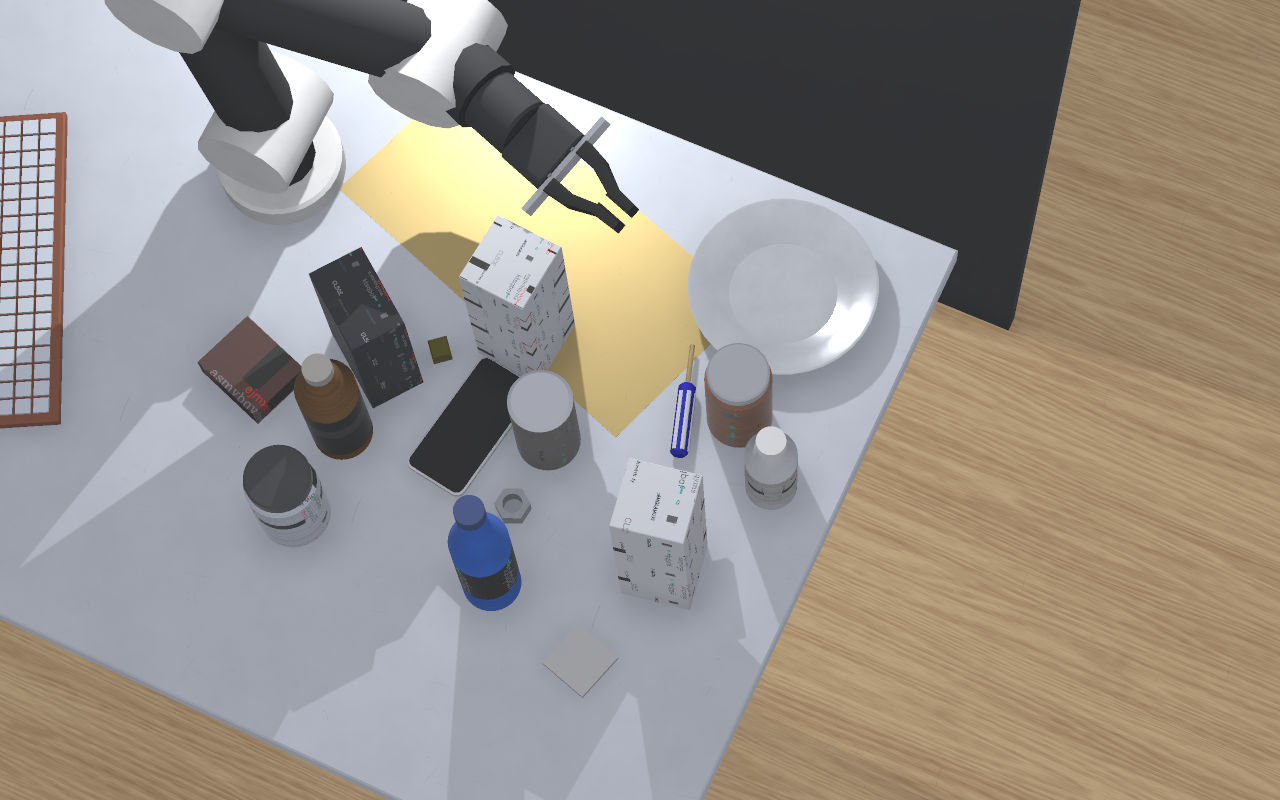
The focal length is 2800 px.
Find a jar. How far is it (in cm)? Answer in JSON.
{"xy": [286, 496], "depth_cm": 274.5}
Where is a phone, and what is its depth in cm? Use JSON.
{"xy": [466, 429], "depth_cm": 288.1}
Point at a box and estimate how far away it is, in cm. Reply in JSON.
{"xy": [251, 369], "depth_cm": 289.3}
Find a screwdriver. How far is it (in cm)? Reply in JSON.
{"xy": [684, 413], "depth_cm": 286.5}
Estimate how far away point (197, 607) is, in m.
2.83
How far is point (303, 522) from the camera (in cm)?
278.9
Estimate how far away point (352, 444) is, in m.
2.85
